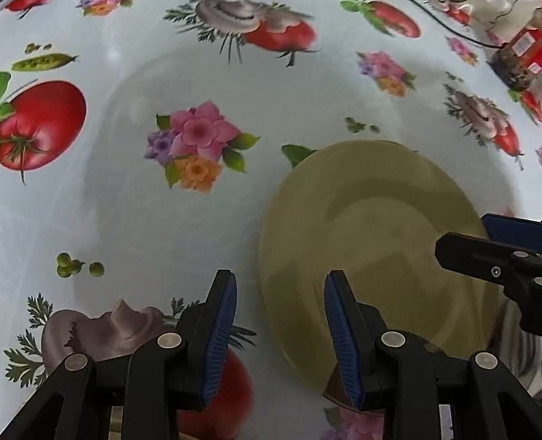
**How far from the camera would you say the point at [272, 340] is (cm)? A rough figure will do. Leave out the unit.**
14

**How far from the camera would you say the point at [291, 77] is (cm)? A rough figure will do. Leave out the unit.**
20

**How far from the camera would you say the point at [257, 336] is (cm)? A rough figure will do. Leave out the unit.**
14

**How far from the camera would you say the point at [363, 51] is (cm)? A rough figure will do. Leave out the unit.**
23

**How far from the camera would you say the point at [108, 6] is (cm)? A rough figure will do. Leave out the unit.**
19

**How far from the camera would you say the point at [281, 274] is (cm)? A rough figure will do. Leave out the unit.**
13

